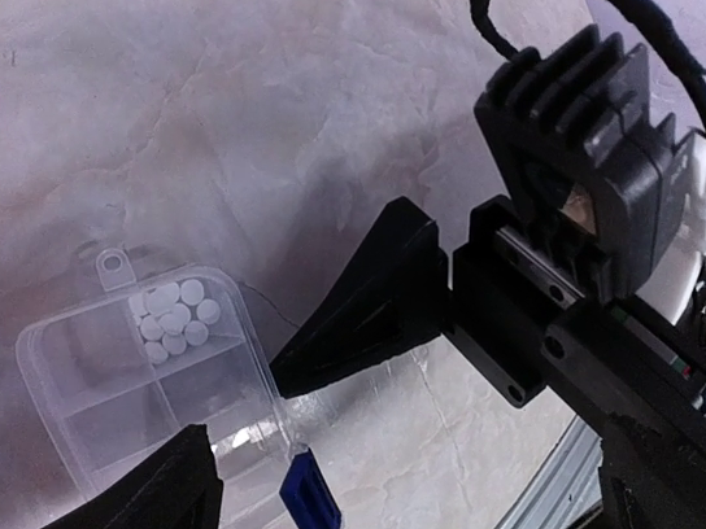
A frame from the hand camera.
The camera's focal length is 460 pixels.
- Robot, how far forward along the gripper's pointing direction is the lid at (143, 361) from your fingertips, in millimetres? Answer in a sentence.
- Along the tool axis, the lid at (143, 361) sits beyond the tool tip by 32 mm.
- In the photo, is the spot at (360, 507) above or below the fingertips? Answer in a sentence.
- The spot at (360, 507) appears below the fingertips in the photo.
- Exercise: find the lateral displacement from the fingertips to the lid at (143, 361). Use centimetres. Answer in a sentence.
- Taken left-right from the claw, the lid at (143, 361) is located 8.4 cm to the left.
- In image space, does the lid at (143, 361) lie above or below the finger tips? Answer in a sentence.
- The lid at (143, 361) appears above the finger tips in the frame.
